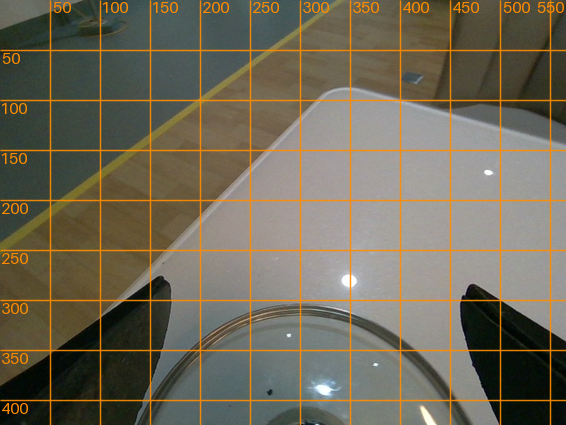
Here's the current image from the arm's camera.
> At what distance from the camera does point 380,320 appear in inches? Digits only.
12.0
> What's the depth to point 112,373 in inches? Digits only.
2.8
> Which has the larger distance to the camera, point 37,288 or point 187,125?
point 187,125
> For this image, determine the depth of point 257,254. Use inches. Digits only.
14.1
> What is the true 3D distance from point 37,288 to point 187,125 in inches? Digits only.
40.9
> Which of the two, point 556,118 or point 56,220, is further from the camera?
point 56,220
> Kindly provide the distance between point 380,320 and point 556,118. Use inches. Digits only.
40.1
